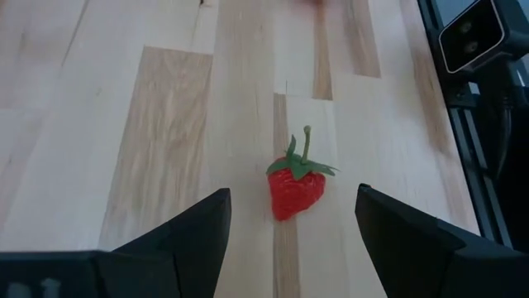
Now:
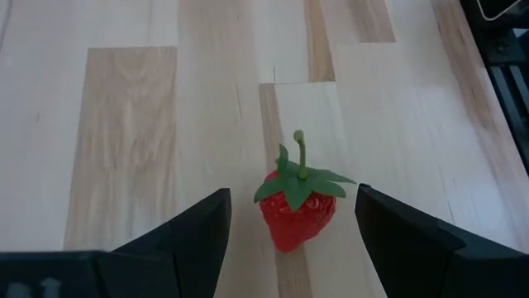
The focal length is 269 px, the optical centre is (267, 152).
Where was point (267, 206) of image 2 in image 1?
[274, 177]
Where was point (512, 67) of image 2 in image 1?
[465, 111]
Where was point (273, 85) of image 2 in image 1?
[284, 96]
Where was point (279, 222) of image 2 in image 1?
[283, 192]
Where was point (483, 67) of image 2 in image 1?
[444, 108]
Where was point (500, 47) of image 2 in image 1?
[458, 94]
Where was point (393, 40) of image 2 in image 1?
[379, 76]
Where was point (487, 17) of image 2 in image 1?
[449, 70]
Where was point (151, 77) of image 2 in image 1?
[191, 75]
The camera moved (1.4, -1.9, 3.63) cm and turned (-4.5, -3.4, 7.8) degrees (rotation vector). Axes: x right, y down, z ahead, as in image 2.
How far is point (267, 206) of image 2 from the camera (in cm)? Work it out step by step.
Match in image 1: (274, 177)
Lens distortion: small
Without the rotation = (274, 177) rotated by (4.5, 3.4, -7.8) degrees = (292, 154)
Disparity in y = 154 - 206 = -52 px
Pixels from centre = 154 - 152 = 2 px
Depth = (focal length * move down - pixels from centre * move ahead) / disparity = (269 * (-1.9) - 2 * 3.63) / (-52) = (-511.1 - 7.26) / (-52) = -518.36 / (-52) = 10.0 cm
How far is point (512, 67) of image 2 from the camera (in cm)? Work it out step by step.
Match in image 1: (465, 111)
Lens distortion: small
Without the rotation = (465, 111) rotated by (4.5, 3.4, -7.8) degrees = (486, 57)
Disparity in x = 486 - 512 = -26 px
Pixels from centre = 486 - 267 = 219 px
Depth = (focal length * move right - pixels from centre * move ahead) / disparity = (269 * 1.4 - 219 * 3.63) / (-26) = (376.6 - 794.97) / (-26) = -418.37 / (-26) = 16.1 cm
